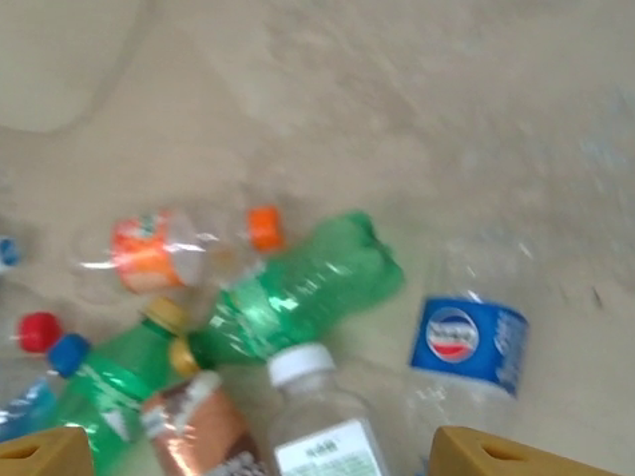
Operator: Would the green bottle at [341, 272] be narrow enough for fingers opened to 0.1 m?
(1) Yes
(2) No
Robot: (1)
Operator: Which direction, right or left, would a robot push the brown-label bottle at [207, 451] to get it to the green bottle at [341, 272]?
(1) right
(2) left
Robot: (1)
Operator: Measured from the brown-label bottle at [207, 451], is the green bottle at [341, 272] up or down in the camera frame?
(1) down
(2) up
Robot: (2)
